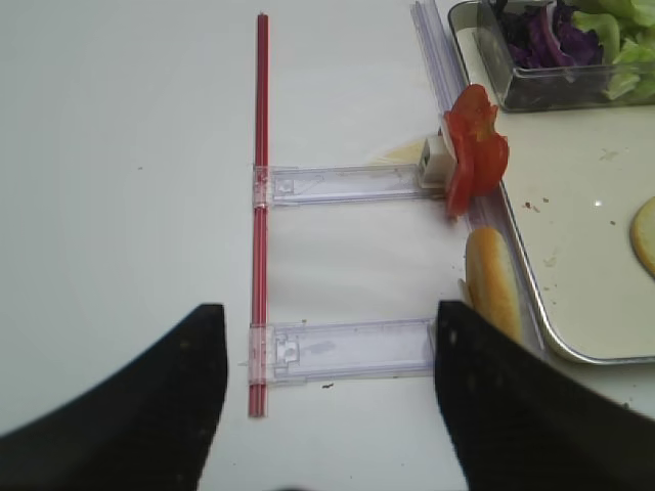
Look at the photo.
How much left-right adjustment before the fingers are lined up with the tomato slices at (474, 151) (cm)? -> 10.7 cm to the right
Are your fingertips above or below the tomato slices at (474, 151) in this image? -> below
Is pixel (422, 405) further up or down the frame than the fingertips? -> down
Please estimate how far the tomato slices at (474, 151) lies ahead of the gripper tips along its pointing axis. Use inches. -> about 10.0 in
